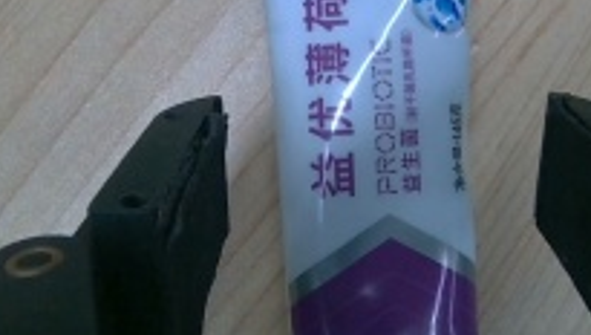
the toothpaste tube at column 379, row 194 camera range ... 114 millimeters
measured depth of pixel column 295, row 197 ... 115 millimeters
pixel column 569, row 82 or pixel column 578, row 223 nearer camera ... pixel column 578, row 223
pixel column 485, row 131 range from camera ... 129 millimeters
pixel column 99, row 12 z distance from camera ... 131 millimeters
